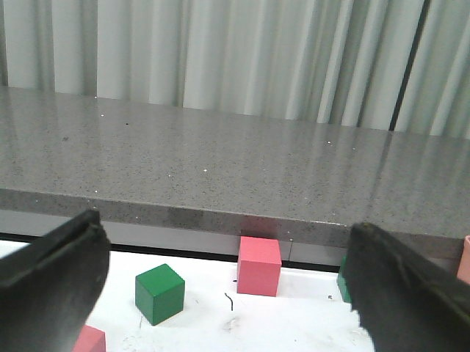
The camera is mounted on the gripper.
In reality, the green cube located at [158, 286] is 7.1 centimetres wide.
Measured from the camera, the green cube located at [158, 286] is 46.5 centimetres away.
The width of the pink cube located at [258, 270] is 6.0 centimetres.
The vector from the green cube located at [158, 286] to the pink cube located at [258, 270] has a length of 14.3 centimetres.
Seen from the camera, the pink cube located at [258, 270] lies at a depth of 52.1 centimetres.
